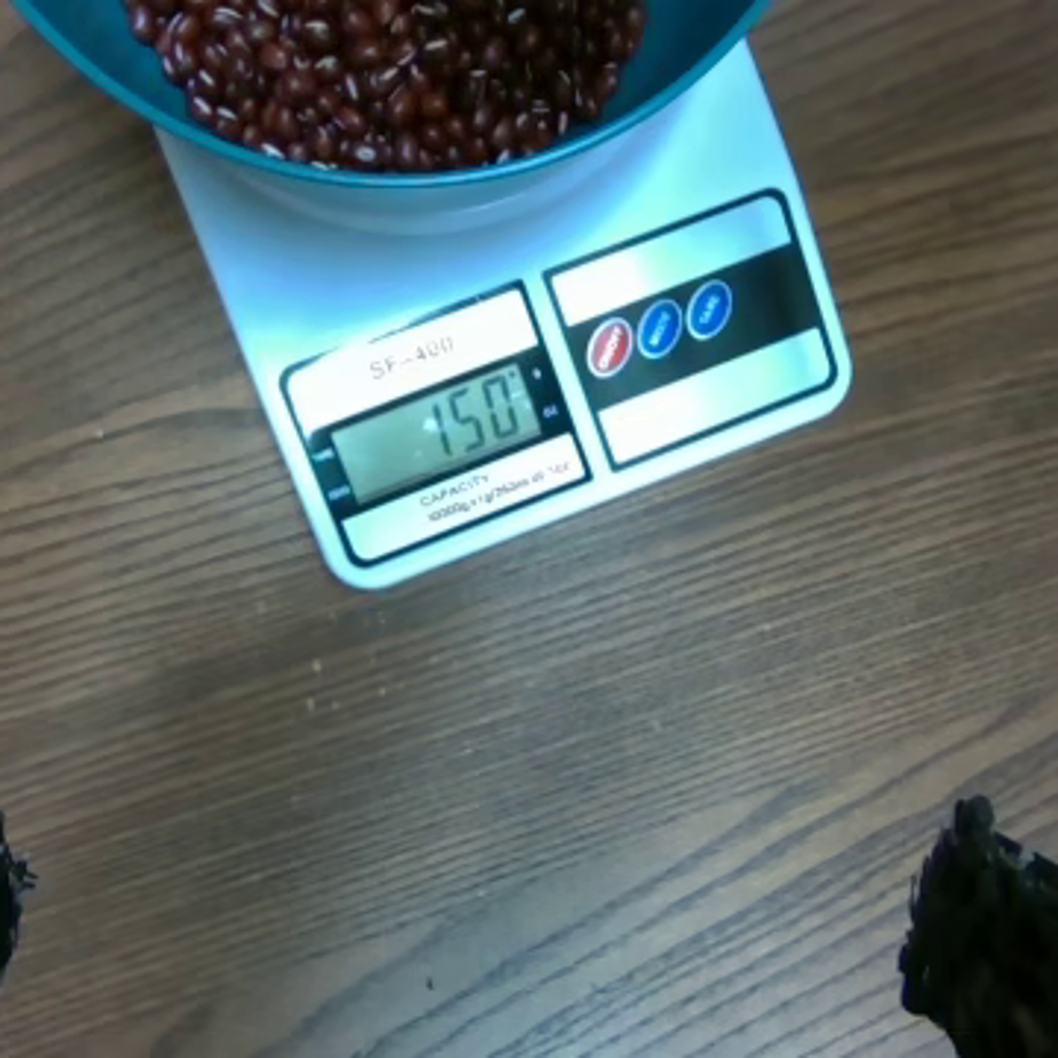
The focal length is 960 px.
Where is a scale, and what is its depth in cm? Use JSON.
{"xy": [515, 365], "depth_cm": 25.0}
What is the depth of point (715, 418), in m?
0.258
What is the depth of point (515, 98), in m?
0.211
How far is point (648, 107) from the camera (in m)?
0.167
